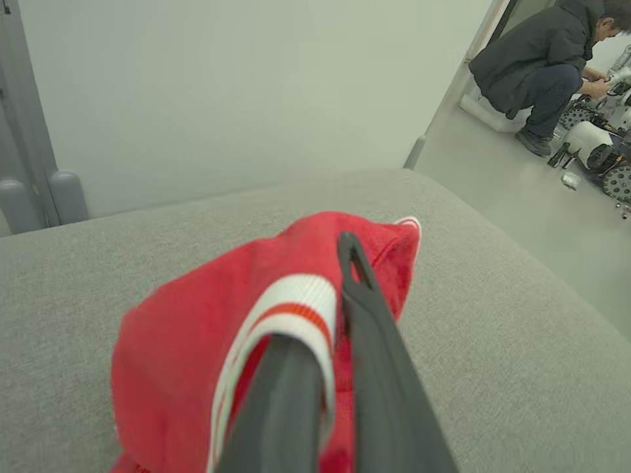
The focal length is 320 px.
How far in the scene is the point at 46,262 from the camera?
255 mm

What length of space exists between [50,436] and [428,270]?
0.356m

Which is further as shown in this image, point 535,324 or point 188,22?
point 188,22

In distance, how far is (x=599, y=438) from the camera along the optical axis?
0.288 meters

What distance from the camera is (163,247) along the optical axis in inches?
11.68

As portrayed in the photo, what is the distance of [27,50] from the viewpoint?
37.8 centimetres

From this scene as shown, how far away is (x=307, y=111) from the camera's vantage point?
0.674 meters

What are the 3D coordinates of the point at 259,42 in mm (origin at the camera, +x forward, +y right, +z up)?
(524, -94, 327)

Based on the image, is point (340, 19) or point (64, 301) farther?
point (340, 19)

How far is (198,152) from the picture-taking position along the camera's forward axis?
23.80 inches

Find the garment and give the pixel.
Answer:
[188,328]

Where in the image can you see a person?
[548, 59]

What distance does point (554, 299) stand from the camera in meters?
0.431

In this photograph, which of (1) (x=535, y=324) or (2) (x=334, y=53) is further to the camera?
(2) (x=334, y=53)

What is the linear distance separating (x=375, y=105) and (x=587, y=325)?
2.009ft

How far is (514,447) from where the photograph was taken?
0.840ft

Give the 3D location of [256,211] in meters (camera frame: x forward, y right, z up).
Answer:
(0.376, -0.069, 0.030)

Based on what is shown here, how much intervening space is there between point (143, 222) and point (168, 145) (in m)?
0.300

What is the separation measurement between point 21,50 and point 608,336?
2.776ft
